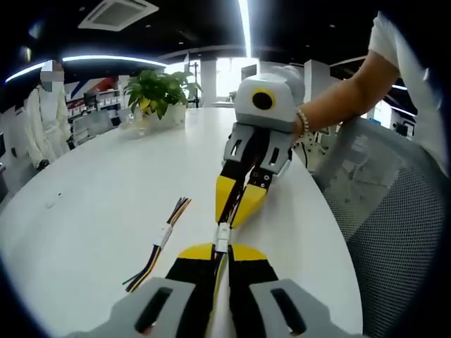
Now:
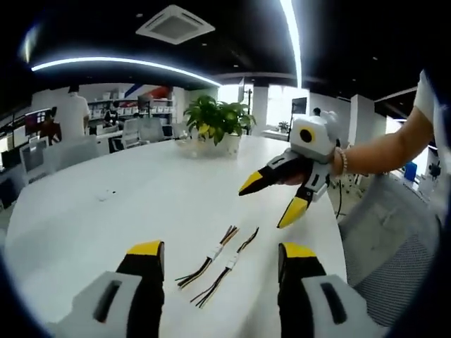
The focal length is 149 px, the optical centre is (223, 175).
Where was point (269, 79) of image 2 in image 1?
[216, 52]
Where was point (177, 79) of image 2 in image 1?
[121, 66]
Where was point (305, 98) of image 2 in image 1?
[255, 66]
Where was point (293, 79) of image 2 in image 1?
[242, 49]
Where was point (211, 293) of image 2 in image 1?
hidden
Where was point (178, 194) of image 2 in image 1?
[121, 177]
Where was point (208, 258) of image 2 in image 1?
[156, 246]
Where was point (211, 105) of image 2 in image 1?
[151, 79]
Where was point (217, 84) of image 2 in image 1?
[163, 64]
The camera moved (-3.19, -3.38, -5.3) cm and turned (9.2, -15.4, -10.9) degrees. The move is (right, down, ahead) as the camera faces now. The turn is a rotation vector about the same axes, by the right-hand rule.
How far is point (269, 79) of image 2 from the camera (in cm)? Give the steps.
In image 1: (216, 52)
Lens distortion: too large to triangulate
Depth: about 461.9 cm
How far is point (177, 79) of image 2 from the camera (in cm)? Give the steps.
In image 1: (121, 66)
Lens distortion: too large to triangulate
Depth: about 505.8 cm
